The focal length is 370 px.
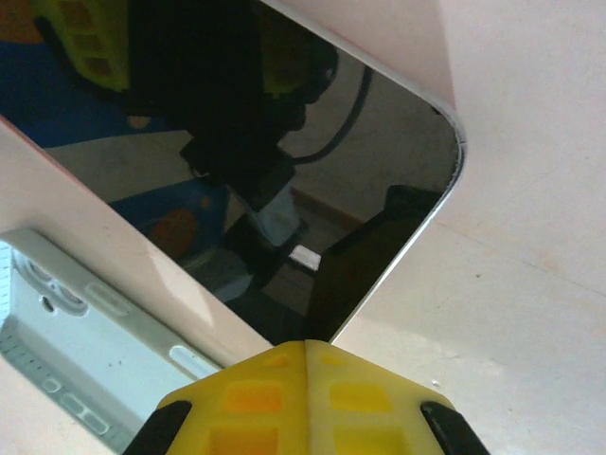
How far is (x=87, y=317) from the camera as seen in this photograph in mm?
146

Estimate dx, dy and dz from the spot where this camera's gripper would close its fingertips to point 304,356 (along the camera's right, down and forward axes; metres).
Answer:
(-0.001, -0.005, -0.012)

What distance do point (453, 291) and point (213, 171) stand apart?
0.070 metres

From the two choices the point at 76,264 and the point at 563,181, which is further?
the point at 76,264

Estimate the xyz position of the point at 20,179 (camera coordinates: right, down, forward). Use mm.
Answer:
(-107, -18, 141)

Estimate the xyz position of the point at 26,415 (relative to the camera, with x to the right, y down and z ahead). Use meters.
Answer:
(-0.147, 0.101, 0.198)

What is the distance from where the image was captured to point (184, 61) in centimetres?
9.5

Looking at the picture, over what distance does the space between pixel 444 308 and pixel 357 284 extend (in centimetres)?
2.2

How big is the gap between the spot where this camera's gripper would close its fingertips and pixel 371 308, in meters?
0.023

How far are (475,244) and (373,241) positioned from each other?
0.077 feet

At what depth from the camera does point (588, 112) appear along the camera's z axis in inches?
2.79

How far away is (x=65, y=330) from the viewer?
0.510 ft

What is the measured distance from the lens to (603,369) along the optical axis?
84 mm

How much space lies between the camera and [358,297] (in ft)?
0.326

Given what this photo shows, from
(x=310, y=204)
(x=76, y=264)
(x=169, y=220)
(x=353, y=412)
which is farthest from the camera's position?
(x=76, y=264)

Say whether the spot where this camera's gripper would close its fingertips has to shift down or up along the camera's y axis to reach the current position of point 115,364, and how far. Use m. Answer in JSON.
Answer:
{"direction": "down", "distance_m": 0.022}

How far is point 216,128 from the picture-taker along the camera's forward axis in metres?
0.098

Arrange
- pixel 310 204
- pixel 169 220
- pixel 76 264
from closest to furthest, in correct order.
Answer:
pixel 310 204, pixel 169 220, pixel 76 264

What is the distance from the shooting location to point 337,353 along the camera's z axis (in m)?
0.083

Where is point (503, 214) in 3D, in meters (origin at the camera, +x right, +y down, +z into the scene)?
(0.045, -0.003, 0.082)

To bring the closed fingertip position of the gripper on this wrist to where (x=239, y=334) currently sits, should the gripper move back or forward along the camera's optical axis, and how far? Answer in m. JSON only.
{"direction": "forward", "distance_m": 0.029}

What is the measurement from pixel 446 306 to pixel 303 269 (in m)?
0.038

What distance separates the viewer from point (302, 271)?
103 mm

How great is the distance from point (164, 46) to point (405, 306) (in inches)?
3.65

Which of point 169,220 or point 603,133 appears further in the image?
point 169,220

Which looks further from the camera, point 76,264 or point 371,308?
point 76,264
